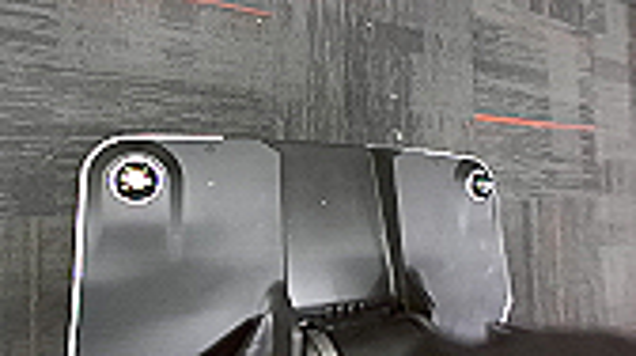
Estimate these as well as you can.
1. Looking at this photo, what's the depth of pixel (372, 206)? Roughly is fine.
I'd estimate 56 cm.
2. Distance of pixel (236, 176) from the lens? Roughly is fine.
Around 44 cm.
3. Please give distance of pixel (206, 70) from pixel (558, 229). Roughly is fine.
That's roughly 122 cm.
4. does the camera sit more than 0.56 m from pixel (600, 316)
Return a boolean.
True
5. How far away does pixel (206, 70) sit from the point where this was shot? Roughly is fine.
69 cm from the camera.
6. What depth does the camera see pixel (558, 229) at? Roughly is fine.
116 cm, roughly.
